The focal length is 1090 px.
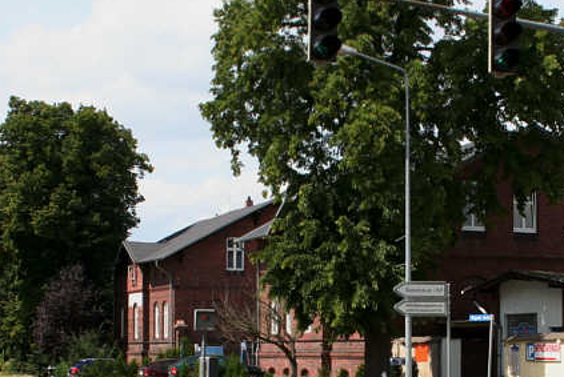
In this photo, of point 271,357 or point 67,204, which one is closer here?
point 271,357

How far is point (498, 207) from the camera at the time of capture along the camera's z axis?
33306mm

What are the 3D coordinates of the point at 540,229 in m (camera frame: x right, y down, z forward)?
(10.27, 1.64, 43.11)

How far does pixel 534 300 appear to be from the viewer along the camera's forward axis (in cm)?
3600

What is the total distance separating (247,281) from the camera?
5729 centimetres

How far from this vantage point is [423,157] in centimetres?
3038

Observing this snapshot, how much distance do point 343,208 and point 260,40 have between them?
5352mm

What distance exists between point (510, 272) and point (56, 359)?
36.0 metres

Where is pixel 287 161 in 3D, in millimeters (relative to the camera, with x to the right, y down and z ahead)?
(156, -762, 31477)

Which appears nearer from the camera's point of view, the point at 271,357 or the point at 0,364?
the point at 271,357

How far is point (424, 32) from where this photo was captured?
32094mm

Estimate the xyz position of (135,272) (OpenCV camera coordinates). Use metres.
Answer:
(-9.19, 5.27, 68.61)

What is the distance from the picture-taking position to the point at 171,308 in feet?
203

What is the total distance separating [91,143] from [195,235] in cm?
855

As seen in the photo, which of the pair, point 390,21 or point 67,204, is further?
point 67,204

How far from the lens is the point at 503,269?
139 ft

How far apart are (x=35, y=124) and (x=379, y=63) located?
4158 cm

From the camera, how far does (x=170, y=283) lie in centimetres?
6215

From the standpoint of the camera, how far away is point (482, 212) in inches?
1319

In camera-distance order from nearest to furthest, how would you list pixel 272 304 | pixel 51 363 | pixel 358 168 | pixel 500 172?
pixel 358 168
pixel 500 172
pixel 272 304
pixel 51 363

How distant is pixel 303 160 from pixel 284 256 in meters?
2.82

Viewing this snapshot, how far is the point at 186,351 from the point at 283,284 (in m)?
21.1

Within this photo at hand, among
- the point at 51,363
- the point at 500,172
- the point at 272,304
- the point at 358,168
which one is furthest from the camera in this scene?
the point at 51,363
